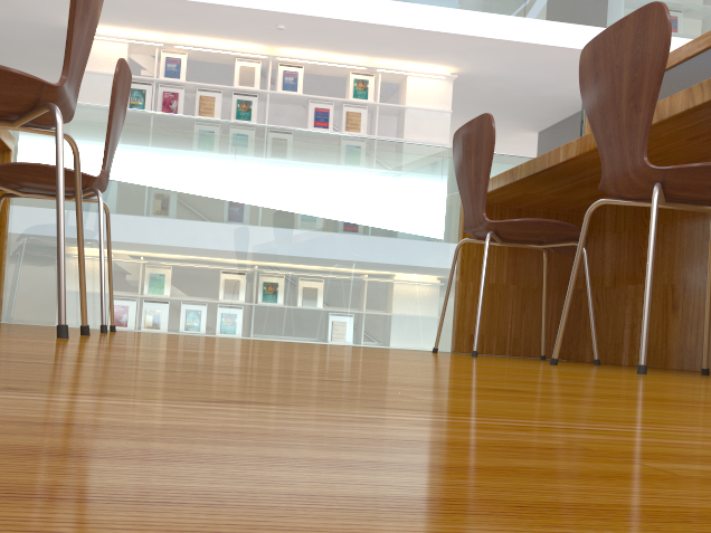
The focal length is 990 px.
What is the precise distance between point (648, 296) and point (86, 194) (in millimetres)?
1442

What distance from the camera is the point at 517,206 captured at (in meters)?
3.69

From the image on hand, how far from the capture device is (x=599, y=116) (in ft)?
6.80

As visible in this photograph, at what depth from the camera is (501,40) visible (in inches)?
352

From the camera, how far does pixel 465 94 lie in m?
10.9

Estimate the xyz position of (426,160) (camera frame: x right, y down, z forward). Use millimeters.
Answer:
(264, -395, 3724)

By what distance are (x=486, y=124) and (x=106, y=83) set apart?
7261 mm

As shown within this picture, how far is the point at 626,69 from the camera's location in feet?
6.36

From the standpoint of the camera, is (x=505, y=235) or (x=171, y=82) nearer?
(x=505, y=235)

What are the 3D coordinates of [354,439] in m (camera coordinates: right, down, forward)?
(0.00, 0.05, 0.29)

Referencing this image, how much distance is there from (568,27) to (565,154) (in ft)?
21.8

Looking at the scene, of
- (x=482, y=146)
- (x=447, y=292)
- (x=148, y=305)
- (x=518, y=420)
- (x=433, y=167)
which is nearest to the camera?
(x=518, y=420)

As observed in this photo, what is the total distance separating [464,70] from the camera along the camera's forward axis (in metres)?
9.97

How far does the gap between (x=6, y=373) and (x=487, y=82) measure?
10.1 meters

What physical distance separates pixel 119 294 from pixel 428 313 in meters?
1.13

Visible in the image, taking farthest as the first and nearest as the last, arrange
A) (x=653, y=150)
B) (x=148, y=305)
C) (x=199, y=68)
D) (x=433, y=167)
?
(x=199, y=68), (x=433, y=167), (x=148, y=305), (x=653, y=150)

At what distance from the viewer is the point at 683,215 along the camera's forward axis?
3.00 metres

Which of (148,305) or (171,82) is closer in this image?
(148,305)

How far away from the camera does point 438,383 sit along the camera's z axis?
0.74 m

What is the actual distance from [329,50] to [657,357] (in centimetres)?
702

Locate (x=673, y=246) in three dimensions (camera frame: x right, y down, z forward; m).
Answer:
(0.97, -0.06, 3.04)

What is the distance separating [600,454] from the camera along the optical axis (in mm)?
297

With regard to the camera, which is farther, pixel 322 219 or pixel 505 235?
pixel 322 219
